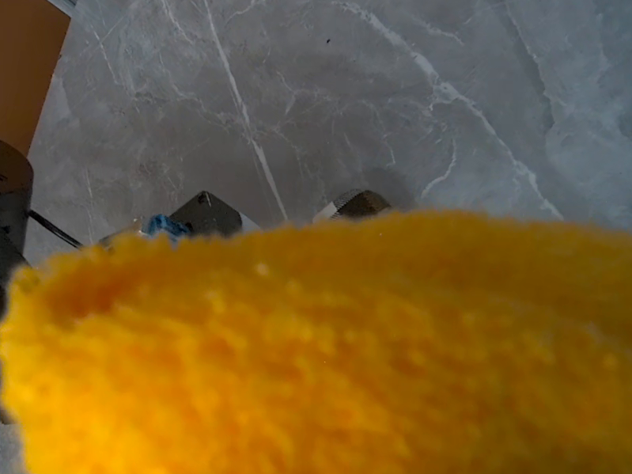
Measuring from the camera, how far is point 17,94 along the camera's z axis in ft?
2.344

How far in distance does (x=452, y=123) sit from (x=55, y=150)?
49.5 centimetres

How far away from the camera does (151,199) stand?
495mm

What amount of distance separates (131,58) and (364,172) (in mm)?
353

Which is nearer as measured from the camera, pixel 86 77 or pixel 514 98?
pixel 514 98

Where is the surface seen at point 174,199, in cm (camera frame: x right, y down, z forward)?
(-12.9, -2.9, 47.6)

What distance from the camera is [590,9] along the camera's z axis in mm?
319

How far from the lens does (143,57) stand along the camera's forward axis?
22.78 inches

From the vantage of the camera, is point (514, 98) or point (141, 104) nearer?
point (514, 98)

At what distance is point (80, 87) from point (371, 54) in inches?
16.08

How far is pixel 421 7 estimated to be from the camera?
387 mm

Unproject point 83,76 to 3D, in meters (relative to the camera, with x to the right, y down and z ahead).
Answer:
(-0.283, -0.177, 0.649)

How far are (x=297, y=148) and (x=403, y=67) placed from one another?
9.0 centimetres

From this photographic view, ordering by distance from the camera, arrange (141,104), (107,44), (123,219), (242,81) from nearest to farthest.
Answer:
(242,81)
(123,219)
(141,104)
(107,44)

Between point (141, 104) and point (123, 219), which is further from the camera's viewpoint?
point (141, 104)

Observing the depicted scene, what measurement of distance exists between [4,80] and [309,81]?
1.633ft

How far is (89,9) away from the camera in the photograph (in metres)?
0.692

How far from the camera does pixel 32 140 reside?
68.0cm

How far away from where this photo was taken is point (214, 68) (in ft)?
1.643

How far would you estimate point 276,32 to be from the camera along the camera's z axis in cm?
46.6

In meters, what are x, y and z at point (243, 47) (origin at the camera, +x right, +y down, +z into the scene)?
(-0.066, -0.150, 0.485)

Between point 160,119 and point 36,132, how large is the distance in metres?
0.258

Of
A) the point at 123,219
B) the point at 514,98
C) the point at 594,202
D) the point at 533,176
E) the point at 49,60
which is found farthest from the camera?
the point at 49,60
